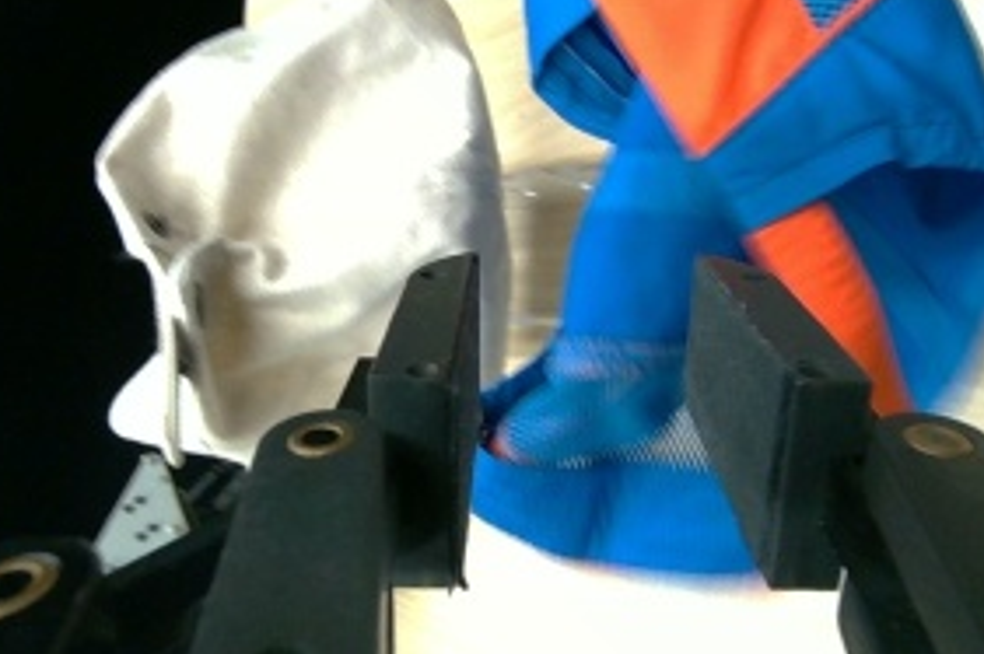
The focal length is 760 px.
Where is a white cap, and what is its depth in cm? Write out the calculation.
Location: (288, 201)
Edges: (123, 234), (500, 198)
Size in the image = sqrt((500 - 123)^2 + (234 - 198)^2) = 379 px
Actual size ≈ 10.7 cm
Depth = focal length * actual size / size in the image = 760 * 10.7 / 379 = 21.5 cm
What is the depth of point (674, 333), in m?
0.17
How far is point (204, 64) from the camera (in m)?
0.22
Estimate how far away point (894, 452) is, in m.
0.07
